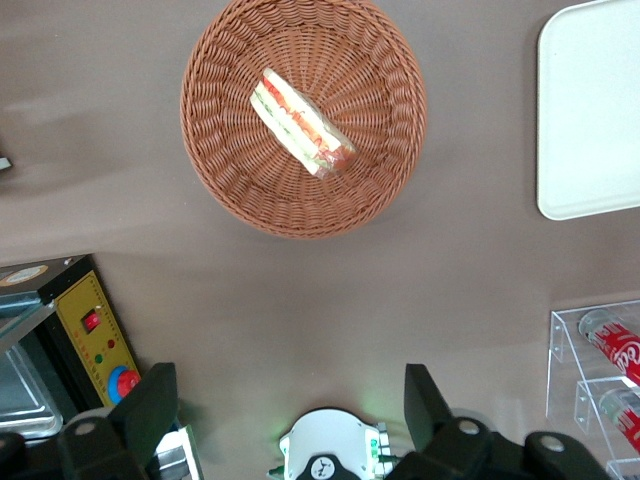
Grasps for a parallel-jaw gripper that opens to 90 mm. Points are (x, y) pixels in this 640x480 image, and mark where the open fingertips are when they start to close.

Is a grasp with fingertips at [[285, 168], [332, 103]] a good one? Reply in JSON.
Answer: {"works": true}

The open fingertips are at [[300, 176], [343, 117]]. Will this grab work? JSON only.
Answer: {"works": true}

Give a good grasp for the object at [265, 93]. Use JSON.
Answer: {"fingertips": [[275, 149], [317, 99]]}

